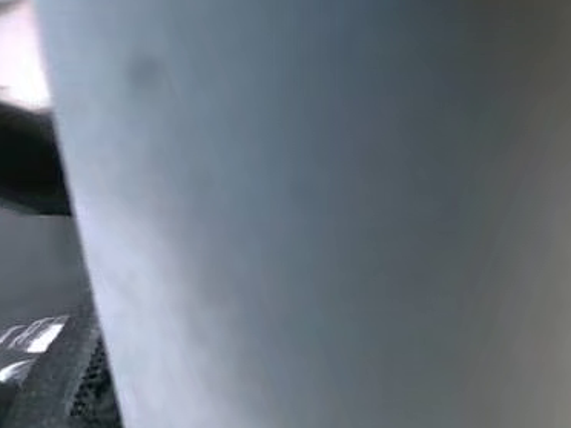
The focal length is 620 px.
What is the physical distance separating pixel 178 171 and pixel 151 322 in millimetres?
17

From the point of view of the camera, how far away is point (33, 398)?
0.219ft

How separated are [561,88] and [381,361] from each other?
2.5cm

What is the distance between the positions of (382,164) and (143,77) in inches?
0.70

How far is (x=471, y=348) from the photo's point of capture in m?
0.050

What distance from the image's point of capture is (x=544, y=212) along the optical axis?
0.044m

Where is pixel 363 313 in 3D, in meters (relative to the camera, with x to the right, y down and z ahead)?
(0.006, 0.008, 0.049)

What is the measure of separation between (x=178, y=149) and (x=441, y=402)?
30 mm

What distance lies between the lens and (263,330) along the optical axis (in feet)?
0.167

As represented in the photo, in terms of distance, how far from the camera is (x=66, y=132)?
0.168 feet

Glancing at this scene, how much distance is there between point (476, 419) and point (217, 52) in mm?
37

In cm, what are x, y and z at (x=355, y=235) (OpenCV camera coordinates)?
(0.5, 0.2, 4.5)

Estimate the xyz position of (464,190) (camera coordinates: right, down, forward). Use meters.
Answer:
(0.012, -0.002, 0.043)

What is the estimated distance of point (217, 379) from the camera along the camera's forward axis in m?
0.055

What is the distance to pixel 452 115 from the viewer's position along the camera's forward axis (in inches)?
1.61

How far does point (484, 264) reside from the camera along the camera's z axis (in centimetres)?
4.6

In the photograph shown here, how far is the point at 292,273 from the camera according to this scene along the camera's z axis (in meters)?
0.047
